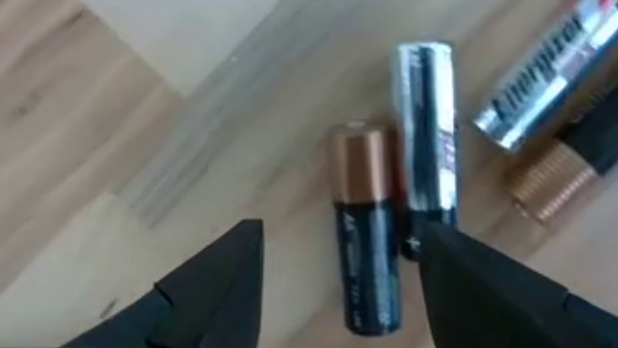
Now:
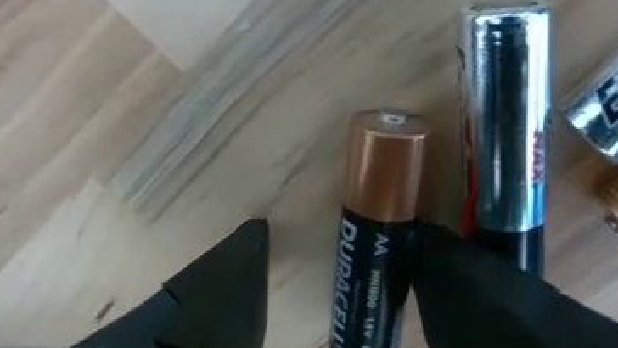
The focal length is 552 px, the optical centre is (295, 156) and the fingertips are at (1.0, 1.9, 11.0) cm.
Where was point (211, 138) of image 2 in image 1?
[206, 151]
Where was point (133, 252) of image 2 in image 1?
[136, 253]
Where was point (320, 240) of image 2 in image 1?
[294, 231]
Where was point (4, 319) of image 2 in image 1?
[18, 320]
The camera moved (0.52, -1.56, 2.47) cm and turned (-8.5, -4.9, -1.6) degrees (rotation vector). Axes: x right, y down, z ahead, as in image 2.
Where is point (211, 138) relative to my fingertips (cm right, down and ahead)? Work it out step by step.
Same point in image 1: (206, 151)
Lens distortion: small
With the camera's turn undone = (206, 151) rotated by (8.5, 4.9, 1.6) degrees = (254, 67)
Disparity in y = 67 - 138 = -71 px
Pixels from centre = 67 - 156 = -89 px
Depth = (focal length * move down - pixels from centre * move ahead) / disparity = (552 * (-1.56) - (-89) * 2.47) / (-71) = (-861.12 - (-219.83)) / (-71) = -641.29 / (-71) = 9.0 cm
Right of the camera = (x - centre x) * depth / focal length = (211 - 295) * 9.0 / 552 = -1.4 cm
Down from the camera = (y - centre y) * depth / focal length = (138 - 156) * 9.0 / 552 = -0.3 cm
Offset = (right, down, depth) - fingertips = (-1.4, -0.3, 9.0) - (1.0, 1.9, 11.0) = (-2.4, -2.2, -2.0) cm
Is that point where the fingertips would close? no
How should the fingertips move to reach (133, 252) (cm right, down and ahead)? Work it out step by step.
Same point in image 1: (136, 253)
Lens distortion: small
With the camera's turn undone = (136, 253) rotated by (8.5, 4.9, 1.6) degrees = (187, 165)
Disparity in y = 165 - 252 = -87 px
Pixels from centre = 165 - 156 = 9 px
Depth = (focal length * move down - pixels from centre * move ahead) / disparity = (552 * (-1.56) - 9 * 2.47) / (-87) = (-861.12 - 22.23) / (-87) = -883.35 / (-87) = 10.2 cm
Right of the camera = (x - centre x) * depth / focal length = (133 - 295) * 10.2 / 552 = -3.0 cm
Down from the camera = (y - centre y) * depth / focal length = (252 - 156) * 10.2 / 552 = 1.8 cm
Offset = (right, down, depth) - fingertips = (-3.0, 1.8, 10.2) - (1.0, 1.9, 11.0) = (-4.0, -0.1, -0.8) cm
Is that point where the fingertips would close? maybe
